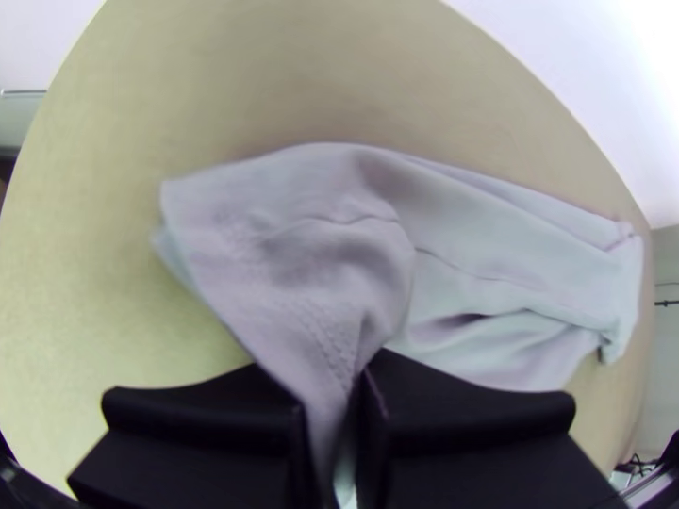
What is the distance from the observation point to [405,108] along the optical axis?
0.18 m

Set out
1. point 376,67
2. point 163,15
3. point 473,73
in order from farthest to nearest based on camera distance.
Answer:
point 473,73 → point 376,67 → point 163,15

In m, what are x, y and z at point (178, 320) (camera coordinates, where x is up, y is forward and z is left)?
(-0.026, 0.116, 0.064)

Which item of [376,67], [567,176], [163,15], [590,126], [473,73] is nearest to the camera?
[163,15]

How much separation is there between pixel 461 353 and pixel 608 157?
0.57 meters

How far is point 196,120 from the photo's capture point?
0.13m

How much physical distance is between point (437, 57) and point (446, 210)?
0.452ft

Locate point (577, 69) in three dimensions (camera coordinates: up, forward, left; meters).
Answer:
(0.254, 0.298, -0.323)

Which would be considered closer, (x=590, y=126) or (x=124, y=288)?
(x=124, y=288)

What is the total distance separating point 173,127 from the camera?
12.2 centimetres

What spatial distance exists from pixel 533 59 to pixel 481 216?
31.7cm

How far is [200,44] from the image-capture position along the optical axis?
13.0 centimetres

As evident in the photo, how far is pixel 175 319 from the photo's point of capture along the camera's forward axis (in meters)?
0.12

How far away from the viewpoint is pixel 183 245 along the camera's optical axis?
115 mm

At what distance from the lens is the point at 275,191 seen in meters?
0.13

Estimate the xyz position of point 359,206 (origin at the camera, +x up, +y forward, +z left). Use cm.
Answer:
(2.1, 14.6, -0.9)

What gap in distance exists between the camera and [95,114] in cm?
10.5

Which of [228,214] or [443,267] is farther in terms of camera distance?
[443,267]

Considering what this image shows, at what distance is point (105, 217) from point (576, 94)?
556 millimetres

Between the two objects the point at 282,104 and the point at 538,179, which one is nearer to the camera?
the point at 282,104

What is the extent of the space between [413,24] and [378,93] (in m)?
0.10

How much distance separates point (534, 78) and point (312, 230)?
1.189 ft

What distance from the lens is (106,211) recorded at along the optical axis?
0.349 feet
